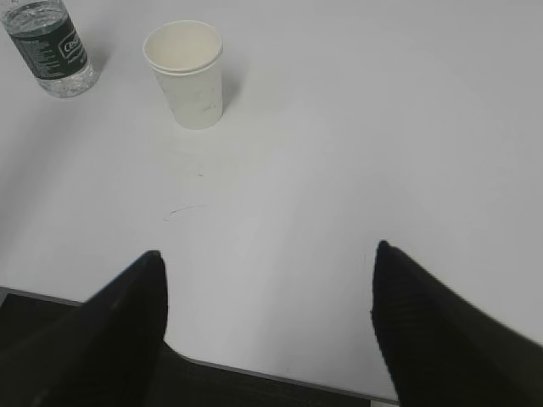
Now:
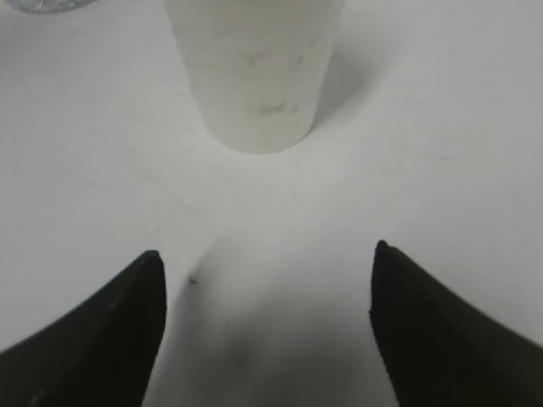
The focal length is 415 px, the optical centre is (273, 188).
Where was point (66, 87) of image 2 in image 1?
[106, 124]
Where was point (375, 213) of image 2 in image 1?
[257, 136]
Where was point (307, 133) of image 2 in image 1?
[221, 114]
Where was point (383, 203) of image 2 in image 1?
[259, 132]
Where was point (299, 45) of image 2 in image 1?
[212, 85]
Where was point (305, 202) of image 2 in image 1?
[230, 140]
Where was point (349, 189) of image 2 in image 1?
[245, 131]
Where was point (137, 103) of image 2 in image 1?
[143, 122]
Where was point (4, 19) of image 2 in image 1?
[50, 100]
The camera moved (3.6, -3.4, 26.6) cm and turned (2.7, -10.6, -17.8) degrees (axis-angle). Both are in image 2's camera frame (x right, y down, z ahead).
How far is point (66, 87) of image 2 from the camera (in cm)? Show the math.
Match in image 1: (106, 124)
Lens distortion: small
Without the rotation = (106, 124) rotated by (-2.7, 10.6, 17.8) degrees = (212, 113)
Shift in x = 212 − 66 = 146 px
Pixels from centre = 212 − 273 = -61 px
Depth = (focal length × move right − pixels from centre × move ahead) ÷ shift = (415 × 3.6 − (-61) × 26.6) ÷ 146 = (1494 − (-1622.6)) ÷ 146 = 3116.6 ÷ 146 = 21.3 cm
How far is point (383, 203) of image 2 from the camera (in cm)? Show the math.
Match in image 1: (259, 132)
Lens distortion: small
Without the rotation = (259, 132) rotated by (-2.7, 10.6, 17.8) degrees = (350, 161)
Shift in y = 161 − 203 = -42 px
Pixels from centre = 161 − 188 = -27 px
Depth = (focal length × move down − pixels from centre × move ahead) ÷ shift = (415 × (-3.4) − (-27) × 26.6) ÷ (-42) = (-1411 − (-718.2)) ÷ (-42) = -692.8 ÷ (-42) = 16.5 cm
